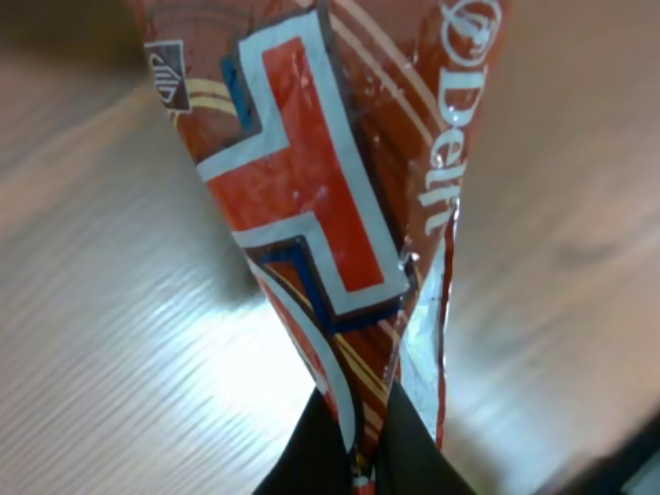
Prompt: Next: the snack wrapper located at (314, 234) or the bench located at (629, 180), which is closer to the camera?
Response: the snack wrapper

Prompt: In terms of distance from the camera, does the point at (204, 253) exceed the point at (525, 153)? Return a boolean.
Response: false

Prompt: What's the length of the vector from the point at (481, 300) to the point at (415, 134) in cm?
Response: 19.1 cm

Prompt: distance from camera to the point at (640, 395) in cm?
Response: 31.2 cm

